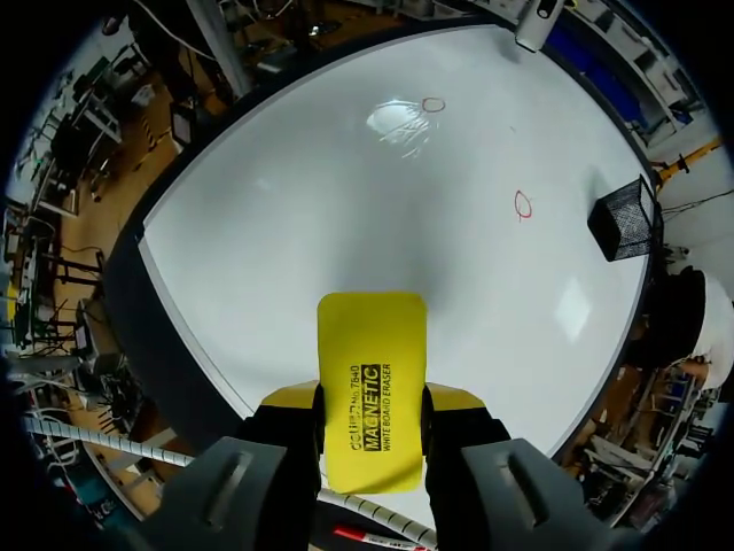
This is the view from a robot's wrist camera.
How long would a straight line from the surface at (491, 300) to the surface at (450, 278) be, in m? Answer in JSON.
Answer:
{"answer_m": 0.046}
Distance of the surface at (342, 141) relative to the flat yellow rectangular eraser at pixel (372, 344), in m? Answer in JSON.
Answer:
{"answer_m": 0.209}
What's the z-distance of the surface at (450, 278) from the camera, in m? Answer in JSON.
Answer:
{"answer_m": 0.205}
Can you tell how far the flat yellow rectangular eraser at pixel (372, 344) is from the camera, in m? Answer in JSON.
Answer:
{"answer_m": 0.095}
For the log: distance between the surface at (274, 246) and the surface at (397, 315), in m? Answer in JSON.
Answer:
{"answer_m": 0.151}
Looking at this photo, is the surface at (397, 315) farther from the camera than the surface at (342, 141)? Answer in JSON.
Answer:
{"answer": false}
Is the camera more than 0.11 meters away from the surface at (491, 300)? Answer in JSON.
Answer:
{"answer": true}
